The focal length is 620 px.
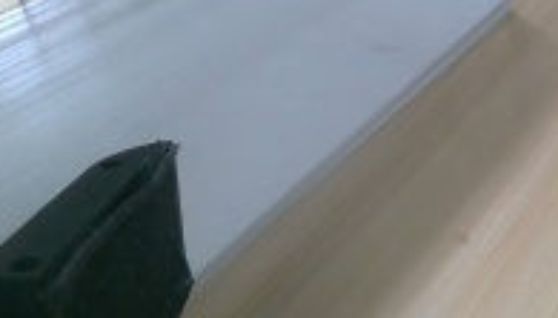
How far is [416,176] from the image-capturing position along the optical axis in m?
0.252

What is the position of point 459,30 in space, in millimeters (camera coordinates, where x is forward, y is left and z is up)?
(289, -87, 62)

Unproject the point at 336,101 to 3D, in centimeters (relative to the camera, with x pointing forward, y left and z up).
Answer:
(25.5, -2.4, 2.4)

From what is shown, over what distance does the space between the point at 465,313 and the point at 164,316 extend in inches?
5.87

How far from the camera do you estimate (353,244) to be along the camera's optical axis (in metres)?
0.230

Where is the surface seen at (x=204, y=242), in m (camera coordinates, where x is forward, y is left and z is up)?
(0.212, 0.024, -0.027)

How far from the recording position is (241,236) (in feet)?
0.709

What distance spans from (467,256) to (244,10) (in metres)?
0.149

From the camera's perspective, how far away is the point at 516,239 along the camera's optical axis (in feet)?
0.768

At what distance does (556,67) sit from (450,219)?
0.392ft

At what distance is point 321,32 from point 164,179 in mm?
201

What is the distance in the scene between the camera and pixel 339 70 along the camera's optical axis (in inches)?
10.49

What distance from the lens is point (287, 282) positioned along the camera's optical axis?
0.720 feet

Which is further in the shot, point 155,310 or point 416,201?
point 416,201

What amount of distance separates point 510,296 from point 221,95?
0.444 feet

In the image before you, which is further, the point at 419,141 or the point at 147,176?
the point at 419,141

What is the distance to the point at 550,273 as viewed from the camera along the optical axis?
0.738ft

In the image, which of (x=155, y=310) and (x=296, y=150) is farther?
(x=296, y=150)

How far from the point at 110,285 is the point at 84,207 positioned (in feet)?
0.033

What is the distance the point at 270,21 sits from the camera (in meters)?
0.285

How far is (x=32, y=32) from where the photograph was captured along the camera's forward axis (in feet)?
0.890
